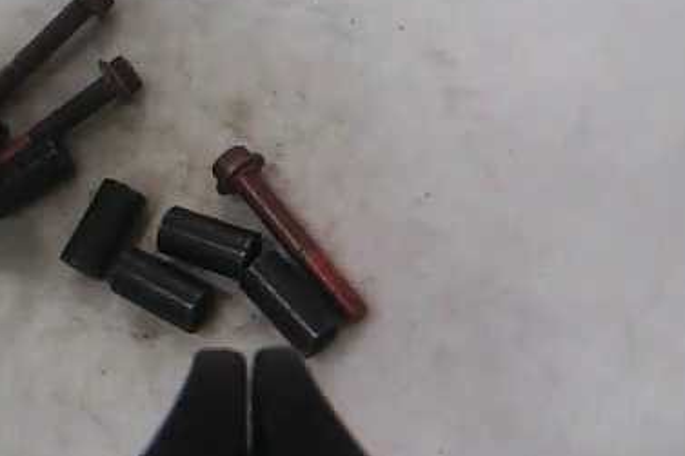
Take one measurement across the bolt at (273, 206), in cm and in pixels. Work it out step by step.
Real size ~ 6.1 cm
Endpoints: (221, 155), (346, 278)
Size in pixels = sqrt((346 - 221)**2 + (278 - 155)**2) = 175 px
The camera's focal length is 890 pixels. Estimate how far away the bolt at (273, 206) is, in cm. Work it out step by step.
Distance from the camera = focal length * real size / size in pixels = 890 * 6.1 / 175 = 31.0 cm
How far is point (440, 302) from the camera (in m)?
0.295
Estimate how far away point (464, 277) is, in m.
0.296
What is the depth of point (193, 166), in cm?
33.4
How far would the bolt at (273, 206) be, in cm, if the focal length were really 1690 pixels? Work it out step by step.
Distance from the camera = focal length * real size / size in pixels = 1690 * 6.1 / 175 = 58.9 cm
